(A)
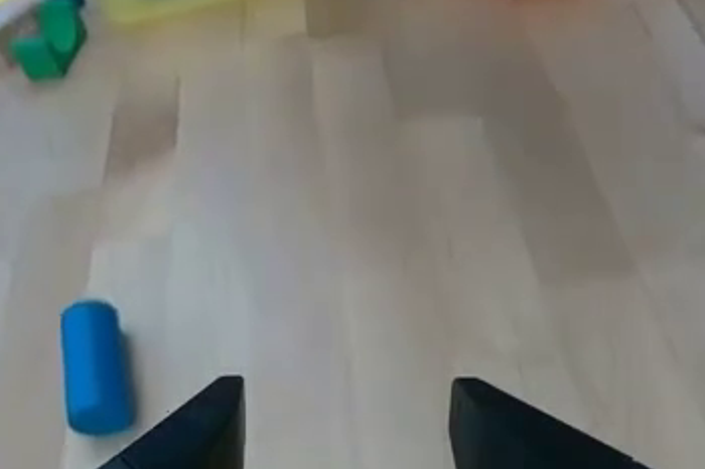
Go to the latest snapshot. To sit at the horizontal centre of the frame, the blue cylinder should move right.
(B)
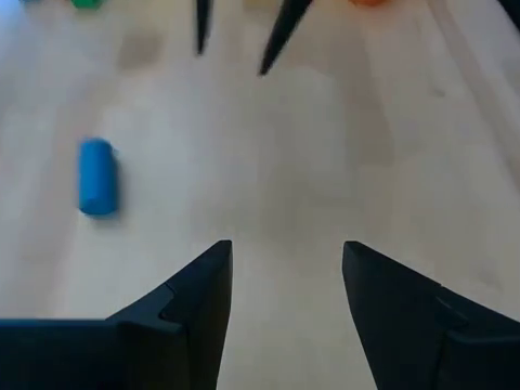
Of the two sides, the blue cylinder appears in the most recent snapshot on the left.
